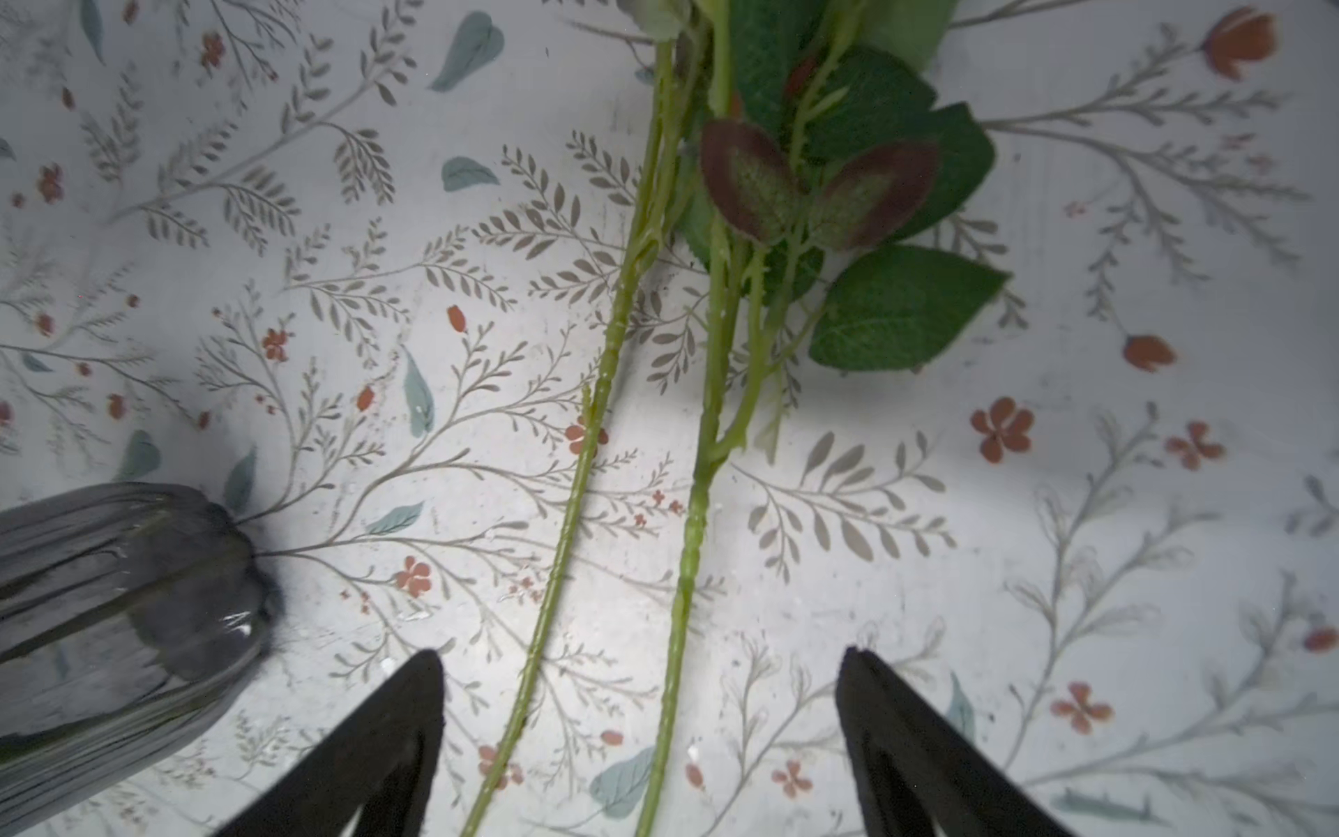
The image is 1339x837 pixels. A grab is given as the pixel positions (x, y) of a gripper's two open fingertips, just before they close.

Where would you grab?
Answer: [[548, 469], [619, 499]]

